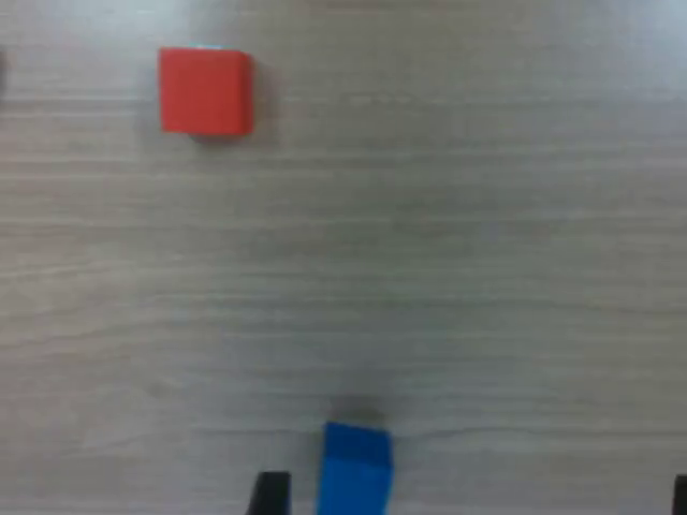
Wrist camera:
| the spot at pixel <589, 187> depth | 235 millimetres |
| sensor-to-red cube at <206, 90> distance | 205 millimetres |
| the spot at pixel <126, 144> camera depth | 236 millimetres |
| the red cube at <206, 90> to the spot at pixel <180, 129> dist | 15 millimetres |
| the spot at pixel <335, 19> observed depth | 224 millimetres |
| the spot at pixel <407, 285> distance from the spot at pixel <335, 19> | 97 millimetres |
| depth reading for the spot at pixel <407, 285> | 245 millimetres |
